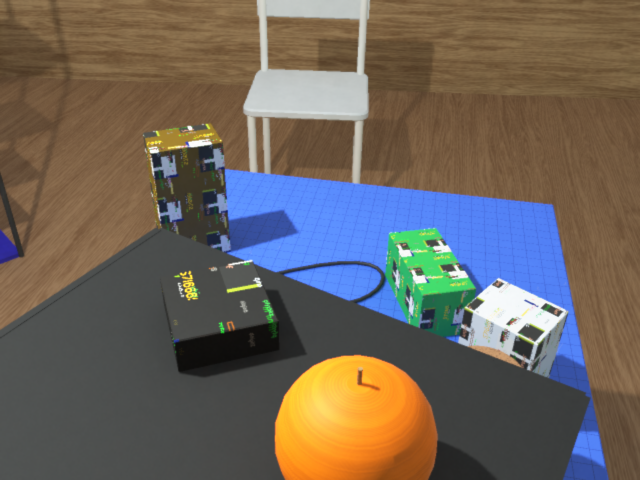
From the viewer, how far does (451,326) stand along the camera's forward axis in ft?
2.568

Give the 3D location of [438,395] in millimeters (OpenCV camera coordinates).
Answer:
(76, 99, 417)

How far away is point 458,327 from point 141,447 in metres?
0.489

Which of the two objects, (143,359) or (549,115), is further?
(549,115)

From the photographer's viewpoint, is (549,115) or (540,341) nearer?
(540,341)

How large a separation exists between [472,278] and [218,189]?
0.363m

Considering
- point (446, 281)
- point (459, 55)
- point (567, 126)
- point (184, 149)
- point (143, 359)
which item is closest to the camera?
point (143, 359)

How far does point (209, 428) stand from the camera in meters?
0.392

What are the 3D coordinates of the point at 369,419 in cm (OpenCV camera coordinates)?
(2.3, 8.4, 30.5)

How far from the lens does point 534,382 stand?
0.428 meters

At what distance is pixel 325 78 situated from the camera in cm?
252.5

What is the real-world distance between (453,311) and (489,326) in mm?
132

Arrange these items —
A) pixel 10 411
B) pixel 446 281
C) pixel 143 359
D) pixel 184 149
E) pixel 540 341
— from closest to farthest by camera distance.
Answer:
pixel 10 411 < pixel 143 359 < pixel 540 341 < pixel 446 281 < pixel 184 149

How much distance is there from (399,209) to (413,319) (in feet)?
0.943

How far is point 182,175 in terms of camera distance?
2.749ft

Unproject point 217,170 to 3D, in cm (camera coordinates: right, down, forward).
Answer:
(-13.4, -9.1, 85.3)

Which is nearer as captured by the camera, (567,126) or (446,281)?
(446,281)

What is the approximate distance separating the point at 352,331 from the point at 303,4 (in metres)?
2.190

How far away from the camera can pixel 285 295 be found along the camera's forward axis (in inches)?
19.61

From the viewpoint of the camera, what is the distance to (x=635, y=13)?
337.8 cm

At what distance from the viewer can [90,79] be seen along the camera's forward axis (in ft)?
12.287

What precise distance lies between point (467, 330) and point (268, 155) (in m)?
2.204

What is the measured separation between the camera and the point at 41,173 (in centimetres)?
280.8
